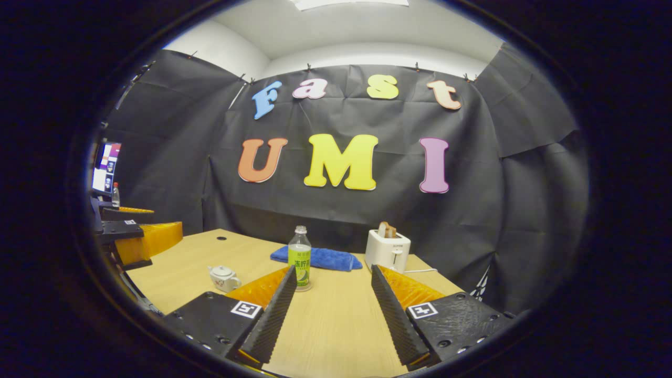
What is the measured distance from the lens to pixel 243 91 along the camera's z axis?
1.09 metres

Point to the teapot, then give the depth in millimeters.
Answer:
[224,277], 296 millimeters

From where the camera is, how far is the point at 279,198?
34.70 inches

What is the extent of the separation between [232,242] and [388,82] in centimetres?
142.1

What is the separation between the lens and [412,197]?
28.53 inches

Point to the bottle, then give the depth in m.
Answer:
(300,259), 0.400 m

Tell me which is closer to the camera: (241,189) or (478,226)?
(478,226)

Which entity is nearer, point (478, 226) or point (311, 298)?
point (311, 298)

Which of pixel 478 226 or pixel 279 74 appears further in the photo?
pixel 279 74

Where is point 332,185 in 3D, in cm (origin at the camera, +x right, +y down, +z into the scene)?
(-2.7, -4.4, 83.4)

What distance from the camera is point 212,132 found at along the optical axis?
973 mm

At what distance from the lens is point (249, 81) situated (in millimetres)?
1132

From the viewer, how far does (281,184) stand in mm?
893

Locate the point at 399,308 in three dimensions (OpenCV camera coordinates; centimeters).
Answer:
(3.5, 7.4, 7.0)

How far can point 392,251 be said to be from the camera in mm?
516

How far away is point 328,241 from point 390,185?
1.396ft

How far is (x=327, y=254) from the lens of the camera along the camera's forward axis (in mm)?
680

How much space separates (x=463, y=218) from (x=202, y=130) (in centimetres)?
179.3

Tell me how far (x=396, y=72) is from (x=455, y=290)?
139.2 cm
